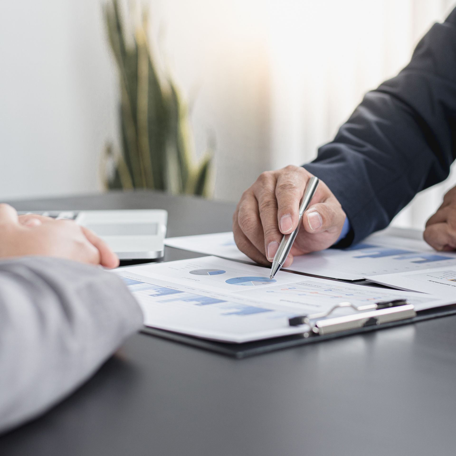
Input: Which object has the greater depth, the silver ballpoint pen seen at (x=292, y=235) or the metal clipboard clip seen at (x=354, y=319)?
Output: silver ballpoint pen
